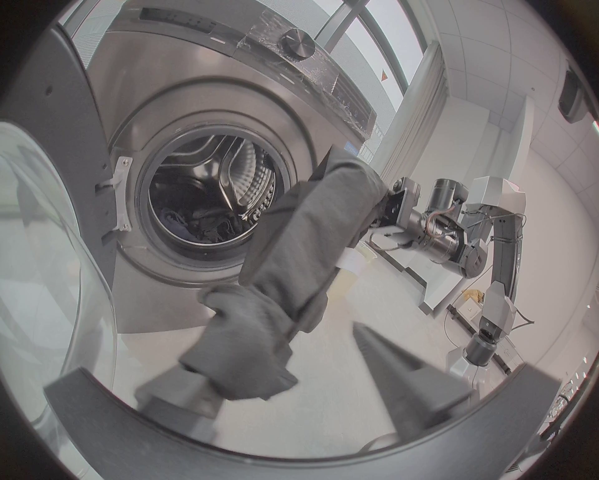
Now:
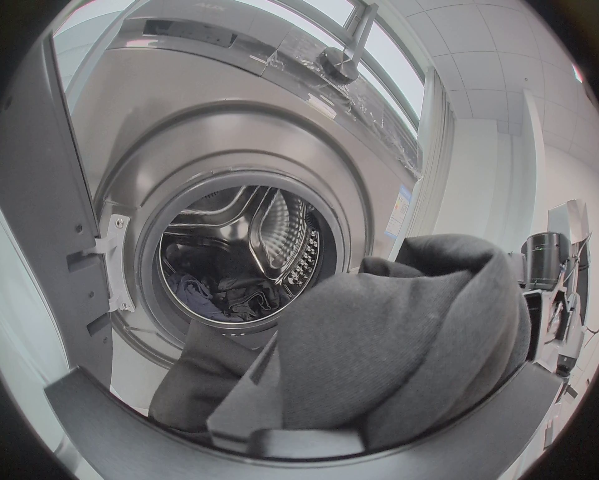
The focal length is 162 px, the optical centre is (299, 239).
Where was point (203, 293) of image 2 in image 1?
[180, 222]
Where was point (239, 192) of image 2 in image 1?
[210, 138]
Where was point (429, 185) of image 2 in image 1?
[403, 150]
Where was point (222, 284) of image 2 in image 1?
[196, 213]
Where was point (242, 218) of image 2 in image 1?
[213, 160]
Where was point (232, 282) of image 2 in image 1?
[204, 212]
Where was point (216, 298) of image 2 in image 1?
[191, 226]
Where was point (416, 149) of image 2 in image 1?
[368, 114]
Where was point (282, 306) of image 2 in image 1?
[243, 232]
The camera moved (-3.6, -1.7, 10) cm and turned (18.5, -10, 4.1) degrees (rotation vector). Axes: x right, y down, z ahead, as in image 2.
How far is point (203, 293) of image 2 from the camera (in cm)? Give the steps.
Match in image 1: (180, 222)
Lens distortion: too large to triangulate
Estimated depth ≈ 33.0 cm
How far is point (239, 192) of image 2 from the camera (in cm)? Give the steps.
Match in image 1: (210, 138)
Lens distortion: too large to triangulate
Estimated depth ≈ 42.4 cm
